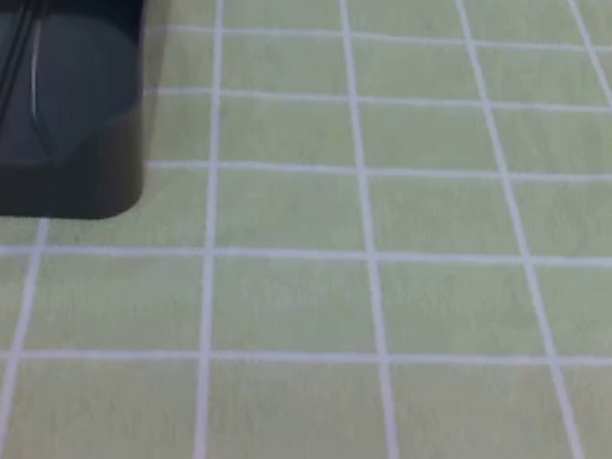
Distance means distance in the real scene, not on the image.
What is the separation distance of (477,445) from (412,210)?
91 millimetres

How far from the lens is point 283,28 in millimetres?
435

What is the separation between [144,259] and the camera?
339mm

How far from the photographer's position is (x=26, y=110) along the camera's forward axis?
38.7 centimetres

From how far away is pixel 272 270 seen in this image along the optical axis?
1.118ft

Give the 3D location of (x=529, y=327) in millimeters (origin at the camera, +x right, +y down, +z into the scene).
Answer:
(67, 29, 334)

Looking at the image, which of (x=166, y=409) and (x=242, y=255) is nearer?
(x=166, y=409)

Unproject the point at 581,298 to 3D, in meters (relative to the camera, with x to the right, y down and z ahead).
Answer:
(0.085, 0.021, 0.345)

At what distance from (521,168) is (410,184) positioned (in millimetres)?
43

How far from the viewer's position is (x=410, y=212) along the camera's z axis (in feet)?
1.198

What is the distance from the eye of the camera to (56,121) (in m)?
0.384

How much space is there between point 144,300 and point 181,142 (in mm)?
72

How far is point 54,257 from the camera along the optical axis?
0.336 m

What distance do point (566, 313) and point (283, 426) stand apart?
0.097 meters

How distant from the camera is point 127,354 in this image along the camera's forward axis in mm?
313

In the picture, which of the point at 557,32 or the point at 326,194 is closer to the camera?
the point at 326,194

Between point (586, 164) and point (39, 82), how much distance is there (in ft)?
0.634

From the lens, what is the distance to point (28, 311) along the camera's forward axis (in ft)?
1.052

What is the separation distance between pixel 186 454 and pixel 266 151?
0.404 feet

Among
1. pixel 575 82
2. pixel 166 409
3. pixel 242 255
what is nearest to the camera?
pixel 166 409

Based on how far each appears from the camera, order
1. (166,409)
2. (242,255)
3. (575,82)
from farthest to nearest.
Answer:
(575,82), (242,255), (166,409)

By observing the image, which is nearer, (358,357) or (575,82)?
(358,357)

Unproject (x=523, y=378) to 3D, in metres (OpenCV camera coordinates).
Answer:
(0.062, 0.042, 0.320)
